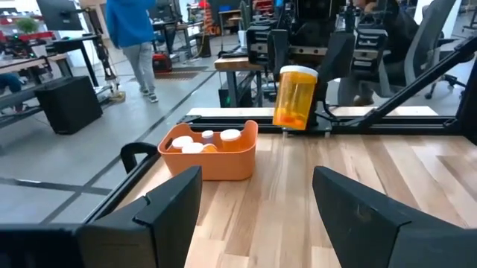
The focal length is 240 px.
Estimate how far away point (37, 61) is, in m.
2.79
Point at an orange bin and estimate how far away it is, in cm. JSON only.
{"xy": [227, 166], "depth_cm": 47.0}
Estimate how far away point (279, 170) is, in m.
0.51
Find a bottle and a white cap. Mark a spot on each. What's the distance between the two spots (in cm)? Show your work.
Bottle: pixel (181, 141), depth: about 53.0 cm
White cap: pixel (231, 134), depth: about 53.0 cm
Difference across the image: about 11.0 cm
Depth difference = 53.0 - 53.0 = 0.0 cm
Straight-line distance = sqrt(difference across the image^2 + depth difference^2) = sqrt(11.0^2 + 0.0^2) = 11.0 cm
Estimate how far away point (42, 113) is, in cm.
326.5
